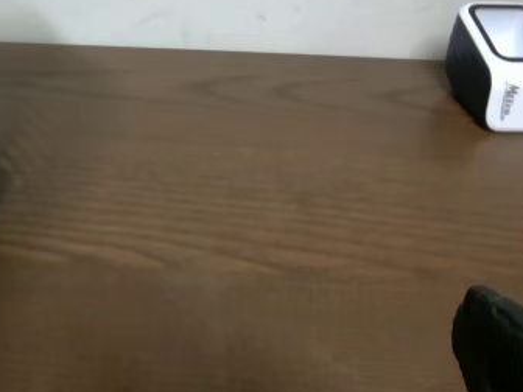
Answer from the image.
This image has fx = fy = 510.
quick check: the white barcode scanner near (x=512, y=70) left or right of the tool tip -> right
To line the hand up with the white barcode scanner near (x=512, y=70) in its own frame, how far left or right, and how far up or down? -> 0.262m right and 0.071m down
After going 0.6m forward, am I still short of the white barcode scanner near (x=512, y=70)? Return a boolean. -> false
